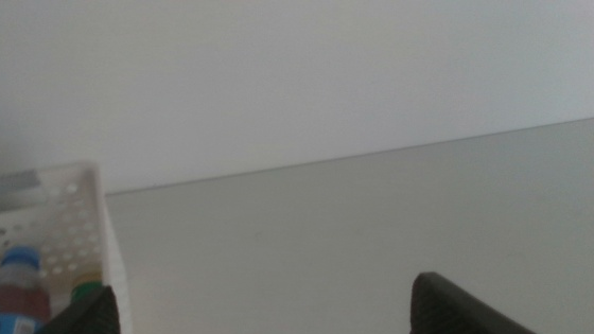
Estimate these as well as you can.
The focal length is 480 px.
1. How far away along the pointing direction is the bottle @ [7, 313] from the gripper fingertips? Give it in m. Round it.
Approx. 0.23 meters
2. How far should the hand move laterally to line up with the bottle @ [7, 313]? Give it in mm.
Left by 201 millimeters
